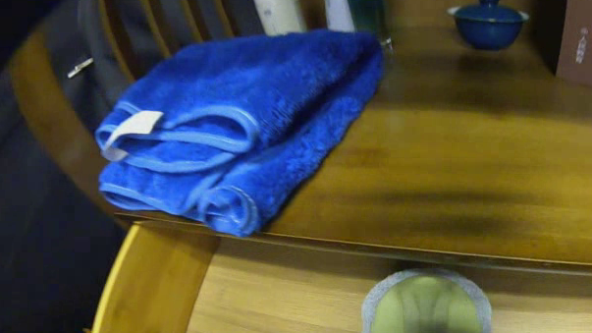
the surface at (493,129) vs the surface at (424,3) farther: the surface at (424,3)
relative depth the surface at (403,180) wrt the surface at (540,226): 52 millimetres
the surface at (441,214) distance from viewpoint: 135 millimetres
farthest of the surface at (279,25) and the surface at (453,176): the surface at (279,25)
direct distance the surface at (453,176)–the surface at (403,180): 26 millimetres
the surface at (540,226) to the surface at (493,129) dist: 84 millimetres
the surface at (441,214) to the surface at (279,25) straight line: 281 millimetres
